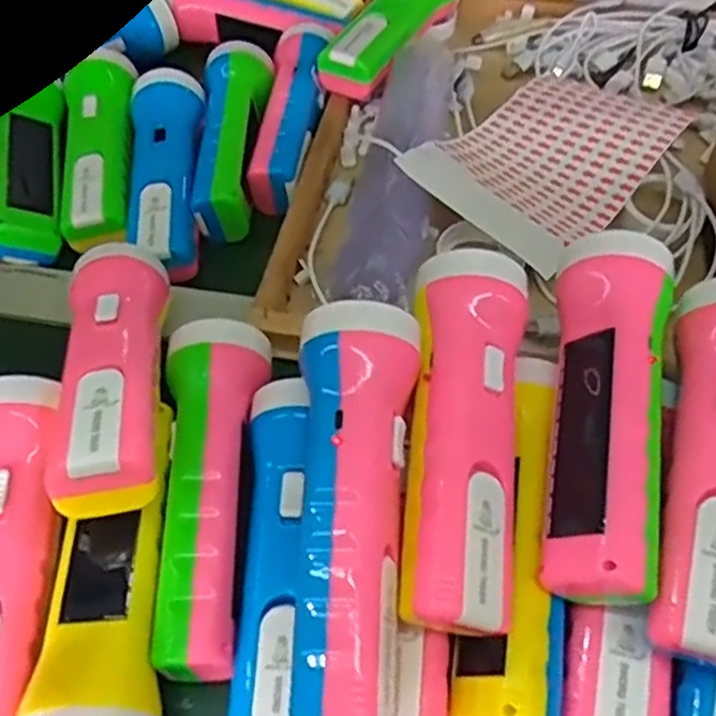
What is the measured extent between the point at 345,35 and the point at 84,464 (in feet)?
1.229

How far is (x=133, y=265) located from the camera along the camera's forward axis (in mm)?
397

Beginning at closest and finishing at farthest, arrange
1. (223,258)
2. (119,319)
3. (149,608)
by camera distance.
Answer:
1. (149,608)
2. (119,319)
3. (223,258)

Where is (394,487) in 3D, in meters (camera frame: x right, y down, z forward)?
(0.015, 0.052, 0.296)

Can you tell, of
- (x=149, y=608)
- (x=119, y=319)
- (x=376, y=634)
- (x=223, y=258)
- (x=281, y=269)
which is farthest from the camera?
(x=223, y=258)

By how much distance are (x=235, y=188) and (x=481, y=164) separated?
16.6cm

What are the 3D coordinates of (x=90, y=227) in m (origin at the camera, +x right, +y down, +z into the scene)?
(-0.166, -0.081, 0.455)

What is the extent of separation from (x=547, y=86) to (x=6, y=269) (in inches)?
15.83

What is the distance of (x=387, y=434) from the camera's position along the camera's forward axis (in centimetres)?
30.0

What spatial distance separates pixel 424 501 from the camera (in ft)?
0.958

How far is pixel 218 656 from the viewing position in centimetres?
28.9

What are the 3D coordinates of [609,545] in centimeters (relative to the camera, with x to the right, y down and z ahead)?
(9.4, 7.0, 27.3)

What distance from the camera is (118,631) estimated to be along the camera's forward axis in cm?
29.0

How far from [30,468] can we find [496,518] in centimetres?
20.8

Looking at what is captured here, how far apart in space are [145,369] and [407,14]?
362 mm

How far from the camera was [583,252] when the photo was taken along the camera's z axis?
347 mm

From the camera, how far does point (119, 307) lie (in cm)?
36.6

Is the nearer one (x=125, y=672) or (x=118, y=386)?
(x=125, y=672)

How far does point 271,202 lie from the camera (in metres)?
0.480

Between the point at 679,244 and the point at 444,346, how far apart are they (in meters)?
0.208

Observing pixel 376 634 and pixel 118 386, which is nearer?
pixel 376 634

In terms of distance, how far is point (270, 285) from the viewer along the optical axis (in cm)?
42.0

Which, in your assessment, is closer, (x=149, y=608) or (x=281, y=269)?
(x=149, y=608)
